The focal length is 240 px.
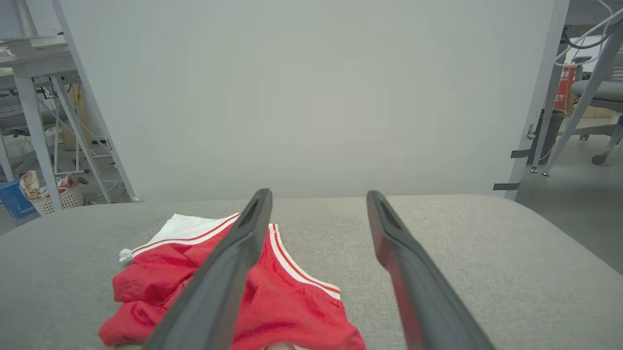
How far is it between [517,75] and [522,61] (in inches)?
1.12

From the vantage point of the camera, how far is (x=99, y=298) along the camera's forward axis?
279 mm

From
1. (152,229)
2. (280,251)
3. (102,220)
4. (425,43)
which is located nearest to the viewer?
(280,251)

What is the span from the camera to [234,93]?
630 mm

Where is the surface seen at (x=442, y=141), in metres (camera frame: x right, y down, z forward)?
(0.331, -0.080, 0.598)

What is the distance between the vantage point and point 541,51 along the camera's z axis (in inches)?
19.43

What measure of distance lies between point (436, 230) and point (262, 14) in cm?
57.5

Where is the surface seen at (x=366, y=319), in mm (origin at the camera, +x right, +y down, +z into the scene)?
(55, 145, 234)

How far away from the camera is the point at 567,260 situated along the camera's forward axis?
0.286 meters

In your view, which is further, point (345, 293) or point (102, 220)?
point (102, 220)

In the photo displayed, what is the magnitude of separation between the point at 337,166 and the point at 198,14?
51.1 centimetres

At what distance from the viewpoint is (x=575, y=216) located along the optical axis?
99.8cm

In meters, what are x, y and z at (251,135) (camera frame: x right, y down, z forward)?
(-0.164, -0.105, 0.671)

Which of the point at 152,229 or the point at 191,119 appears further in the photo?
the point at 191,119

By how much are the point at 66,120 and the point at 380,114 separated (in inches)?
104.47

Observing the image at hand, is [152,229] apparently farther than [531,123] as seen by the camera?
No

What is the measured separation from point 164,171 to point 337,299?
735mm

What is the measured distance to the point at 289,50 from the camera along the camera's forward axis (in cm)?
56.9

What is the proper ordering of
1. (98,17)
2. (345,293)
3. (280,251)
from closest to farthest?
1. (345,293)
2. (280,251)
3. (98,17)

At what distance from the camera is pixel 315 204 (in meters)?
0.459

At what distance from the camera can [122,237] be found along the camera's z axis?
0.395 metres

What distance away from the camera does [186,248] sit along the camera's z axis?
318 millimetres

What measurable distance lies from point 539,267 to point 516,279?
4.4 centimetres
